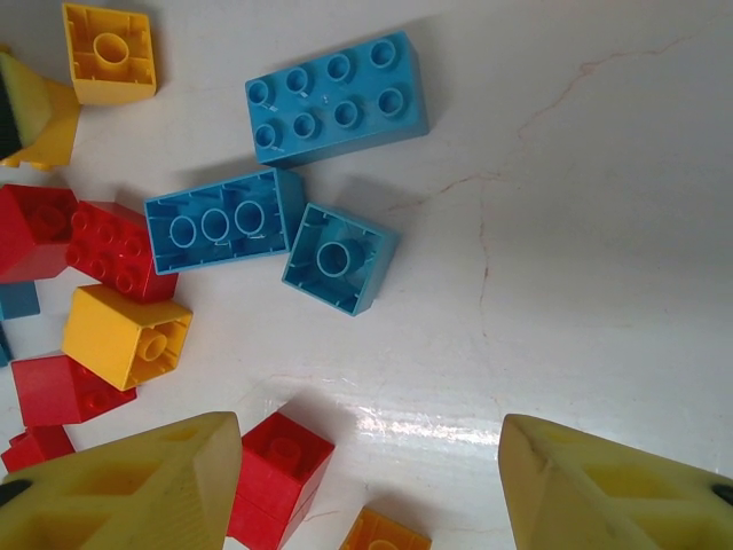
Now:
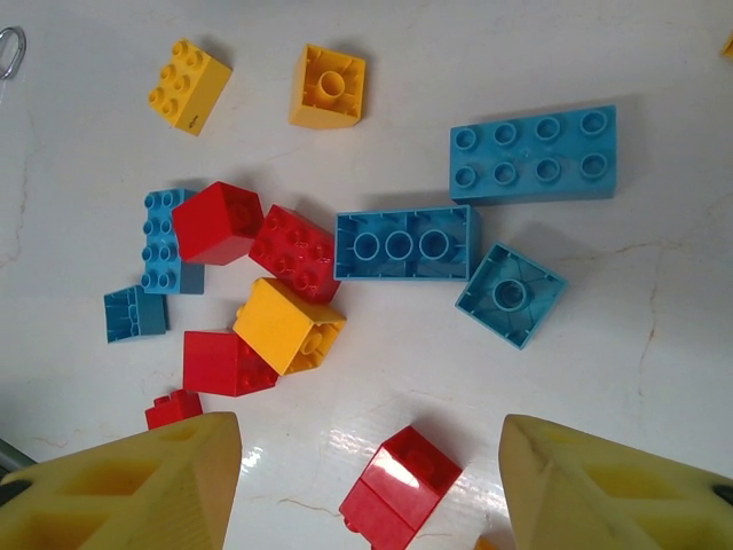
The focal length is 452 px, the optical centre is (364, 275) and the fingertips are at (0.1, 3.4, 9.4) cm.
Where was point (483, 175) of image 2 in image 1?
[286, 131]
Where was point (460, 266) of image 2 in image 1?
[280, 237]
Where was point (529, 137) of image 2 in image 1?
[323, 81]
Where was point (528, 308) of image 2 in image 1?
[362, 268]
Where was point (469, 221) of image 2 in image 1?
[278, 186]
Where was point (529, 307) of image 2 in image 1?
[363, 267]
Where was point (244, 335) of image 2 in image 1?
[74, 354]
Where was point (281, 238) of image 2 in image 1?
[94, 239]
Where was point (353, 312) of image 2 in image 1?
[198, 303]
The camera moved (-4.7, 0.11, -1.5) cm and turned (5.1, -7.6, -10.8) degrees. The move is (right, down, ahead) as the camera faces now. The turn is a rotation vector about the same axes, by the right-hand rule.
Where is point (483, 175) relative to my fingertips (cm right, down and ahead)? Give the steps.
Same point in image 1: (286, 131)
Lens distortion: small
Without the rotation = (286, 131) rotated by (-5.1, 7.6, 10.8) degrees = (371, 169)
Parallax in x = 371 - 483 = -112 px
Pixels from centre = 371 - 364 = 7 px
Depth = (focal length * move right - pixels from centre * move ahead) / parallax = (452 * (-4.7) - 7 * (-1.5)) / (-112) = (-2124.4 - (-10.5)) / (-112) = -2113.9 / (-112) = 18.9 cm
Right of the camera = (x - centre x) * depth / focal length = (483 - 364) * 18.9 / 452 = 5.0 cm
Down from the camera = (y - centre y) * depth / focal length = (175 - 275) * 18.9 / 452 = -4.2 cm
From the fingertips = (right, down, depth) - fingertips = (5.0, -4.2, 18.9) - (0.1, 3.4, 9.4) = (4.9, -7.6, 9.5) cm
Between the fingers? no
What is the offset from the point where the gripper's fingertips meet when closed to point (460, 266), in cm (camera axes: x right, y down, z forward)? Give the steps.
Same point in image 1: (280, 237)
Lens distortion: small
Without the rotation = (280, 237) rotated by (-5.1, 7.6, 10.8) degrees = (345, 268)
Parallax in x = 345 - 460 = -115 px
Pixels from centre = 345 - 364 = -19 px
Depth = (focal length * move right - pixels from centre * move ahead) / parallax = (452 * (-4.7) - (-19) * (-1.5)) / (-115) = (-2124.4 - 28.5) / (-115) = -2152.9 / (-115) = 18.7 cm
Right of the camera = (x - centre x) * depth / focal length = (460 - 364) * 18.7 / 452 = 4.0 cm
Down from the camera = (y - centre y) * depth / focal length = (266 - 275) * 18.7 / 452 = -0.4 cm
From the fingertips = (right, down, depth) - fingertips = (4.0, -0.4, 18.7) - (0.1, 3.4, 9.4) = (3.9, -3.8, 9.3) cm
Between the fingers? no
